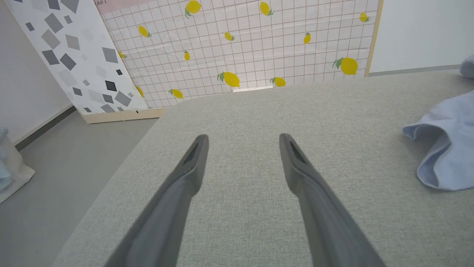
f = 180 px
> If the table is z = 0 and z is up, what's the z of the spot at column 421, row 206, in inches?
0.0
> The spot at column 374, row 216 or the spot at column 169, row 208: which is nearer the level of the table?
spot at column 374, row 216
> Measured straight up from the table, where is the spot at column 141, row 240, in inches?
6.1
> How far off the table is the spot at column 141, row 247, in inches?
6.1
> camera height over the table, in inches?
8.2
